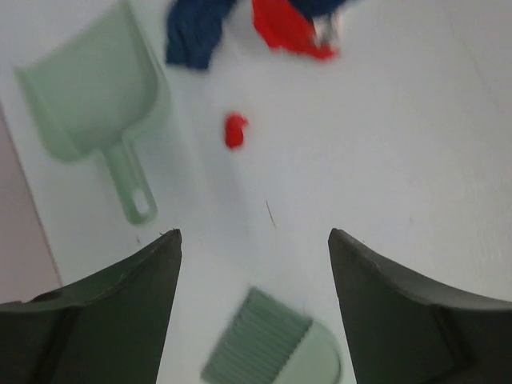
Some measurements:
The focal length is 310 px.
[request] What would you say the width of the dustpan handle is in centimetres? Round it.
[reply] Something like 3 centimetres.
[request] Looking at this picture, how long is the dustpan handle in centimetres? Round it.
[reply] That's around 8 centimetres.
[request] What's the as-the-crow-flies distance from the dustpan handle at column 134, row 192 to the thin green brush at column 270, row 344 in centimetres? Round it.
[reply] ~20 centimetres
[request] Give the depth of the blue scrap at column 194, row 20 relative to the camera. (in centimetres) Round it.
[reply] I'd estimate 27 centimetres.
